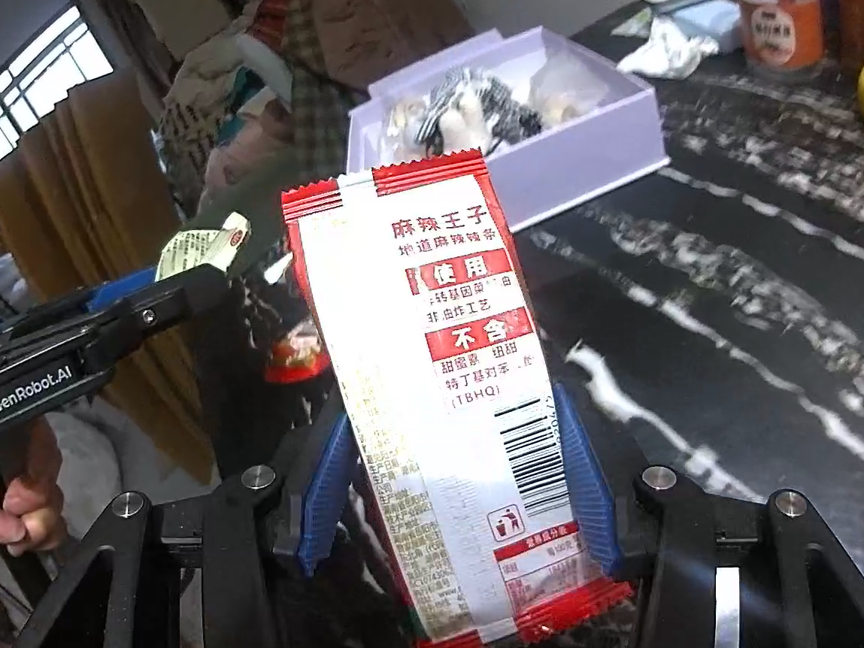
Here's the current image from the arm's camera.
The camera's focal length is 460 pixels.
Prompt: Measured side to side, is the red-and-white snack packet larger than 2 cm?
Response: yes

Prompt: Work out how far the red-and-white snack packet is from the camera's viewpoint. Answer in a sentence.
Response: The red-and-white snack packet sits 10.8 cm from the camera.

